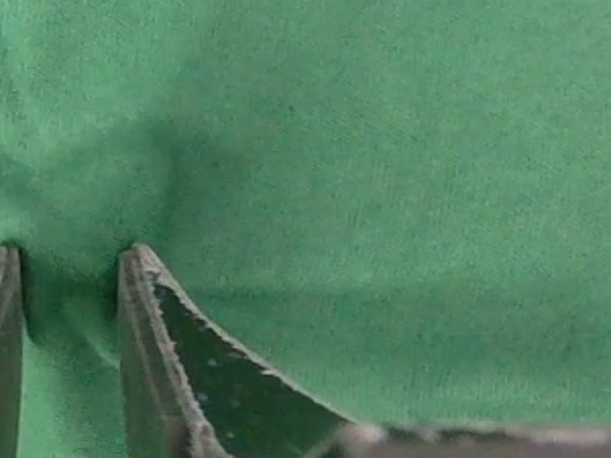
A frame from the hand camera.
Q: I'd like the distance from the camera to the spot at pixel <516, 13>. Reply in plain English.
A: The camera sees the spot at pixel <516, 13> at a depth of 152mm.
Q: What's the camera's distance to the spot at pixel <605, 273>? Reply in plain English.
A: From the viewpoint of this photo, the spot at pixel <605, 273> is 166mm away.
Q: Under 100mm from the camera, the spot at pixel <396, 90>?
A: no
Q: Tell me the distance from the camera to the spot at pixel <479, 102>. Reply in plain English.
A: The distance between the lens and the spot at pixel <479, 102> is 155mm.
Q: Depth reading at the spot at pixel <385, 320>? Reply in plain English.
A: Judging by eye, the spot at pixel <385, 320> is 160mm from the camera.
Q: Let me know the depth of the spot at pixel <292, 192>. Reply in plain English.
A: The depth at the spot at pixel <292, 192> is 152mm.
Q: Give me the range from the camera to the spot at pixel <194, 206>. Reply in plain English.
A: The depth of the spot at pixel <194, 206> is 149mm.
